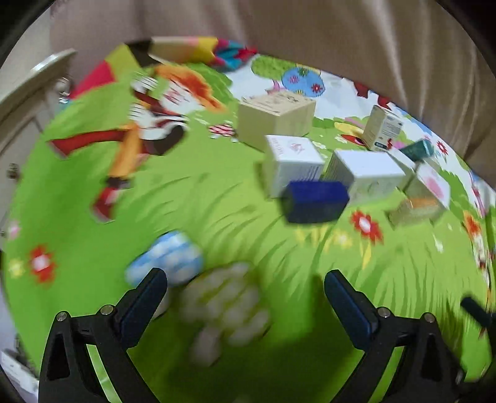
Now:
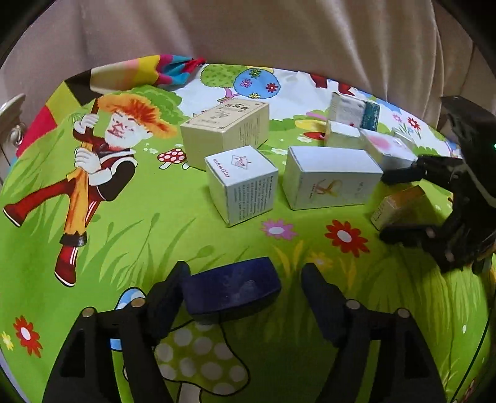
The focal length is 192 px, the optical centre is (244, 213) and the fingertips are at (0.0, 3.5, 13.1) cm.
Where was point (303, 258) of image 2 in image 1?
[329, 234]
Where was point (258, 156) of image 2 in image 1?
[309, 146]
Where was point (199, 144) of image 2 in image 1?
[254, 122]
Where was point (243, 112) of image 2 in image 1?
[294, 103]
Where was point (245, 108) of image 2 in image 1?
[295, 101]
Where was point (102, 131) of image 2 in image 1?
[158, 94]
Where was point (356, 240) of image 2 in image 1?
[374, 230]
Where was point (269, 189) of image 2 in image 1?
[313, 175]
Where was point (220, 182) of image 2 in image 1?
[275, 158]
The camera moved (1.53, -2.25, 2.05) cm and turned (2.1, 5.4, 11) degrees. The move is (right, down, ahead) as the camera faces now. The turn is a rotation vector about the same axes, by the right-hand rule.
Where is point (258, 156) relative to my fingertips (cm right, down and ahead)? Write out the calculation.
Match in image 1: (309, 146)
Lens distortion: too large to triangulate
Depth by eye: about 13.7 cm
Right of the camera = (x - centre x) * depth / focal length = (258 - 244) * 13.7 / 192 = 1.0 cm
Down from the camera = (y - centre y) * depth / focal length = (156 - 213) * 13.7 / 192 = -4.1 cm
From the fingertips = (right, down, depth) - fingertips = (1.0, -4.1, 13.7) - (0.0, 3.5, 13.1) = (1.0, -7.6, 0.6) cm
Is that point where the fingertips would close? no
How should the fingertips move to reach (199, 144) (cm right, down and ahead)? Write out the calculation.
Match in image 1: (254, 122)
Lens distortion: too large to triangulate
Depth by eye: about 16.5 cm
Right of the camera: about -4.2 cm
Down from the camera: about -6.4 cm
From the fingertips = (right, down, depth) - fingertips = (-4.2, -6.4, 16.5) - (0.0, 3.5, 13.1) = (-4.2, -9.9, 3.4) cm
Is that point where the fingertips would close? no
